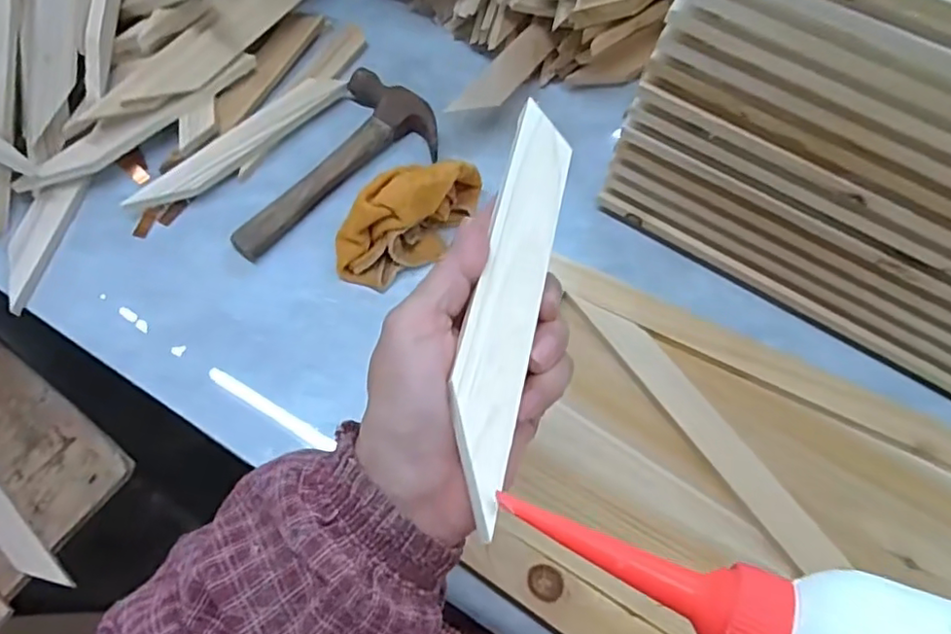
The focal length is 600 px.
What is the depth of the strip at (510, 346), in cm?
24.6
